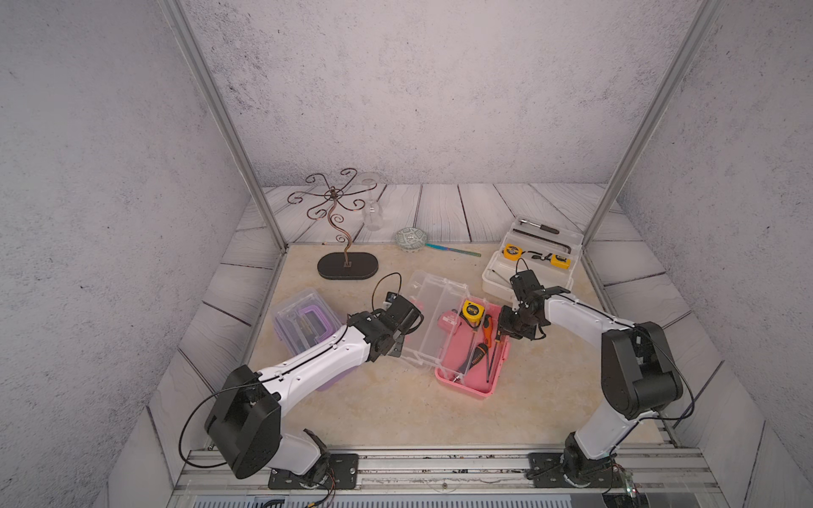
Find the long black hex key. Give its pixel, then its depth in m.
(569, 248), 1.062 m
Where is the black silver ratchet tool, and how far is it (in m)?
(521, 221), 1.138 m
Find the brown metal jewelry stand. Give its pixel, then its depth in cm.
(347, 265), 114.4 cm
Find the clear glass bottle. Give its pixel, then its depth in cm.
(373, 214), 107.0 cm
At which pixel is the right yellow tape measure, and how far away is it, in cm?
(565, 264), 103.9 cm
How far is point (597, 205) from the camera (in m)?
1.135
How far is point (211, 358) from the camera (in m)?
0.846
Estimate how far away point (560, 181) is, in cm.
107.5
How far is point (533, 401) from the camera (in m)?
0.856
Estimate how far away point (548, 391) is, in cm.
87.1
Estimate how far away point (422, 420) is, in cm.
82.8
